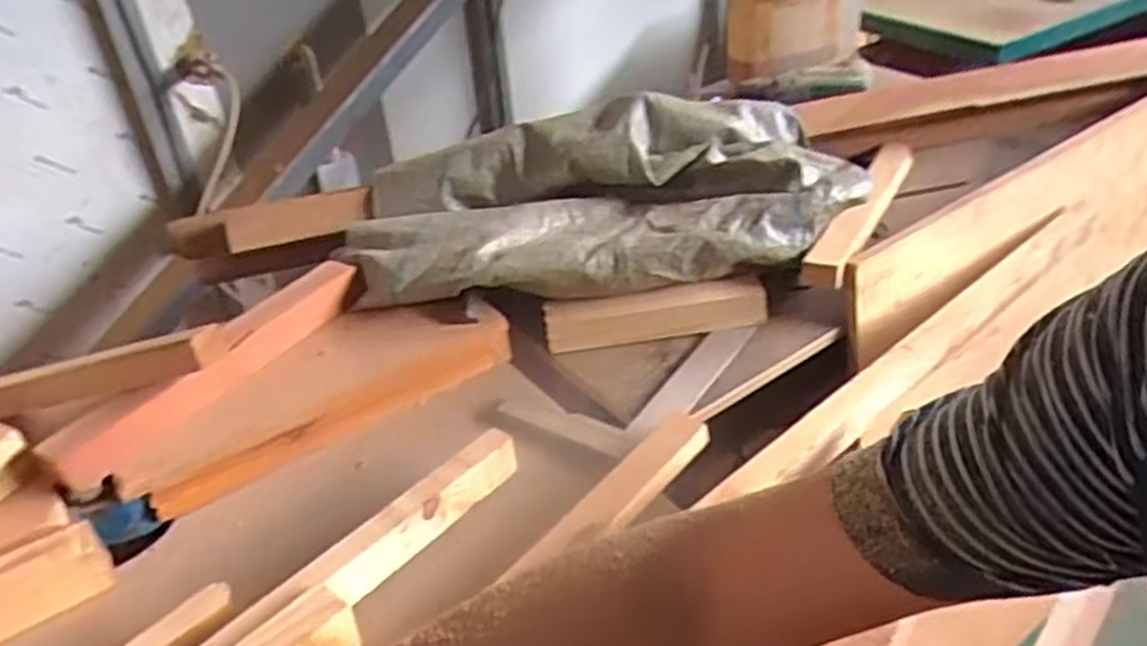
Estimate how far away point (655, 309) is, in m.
0.953
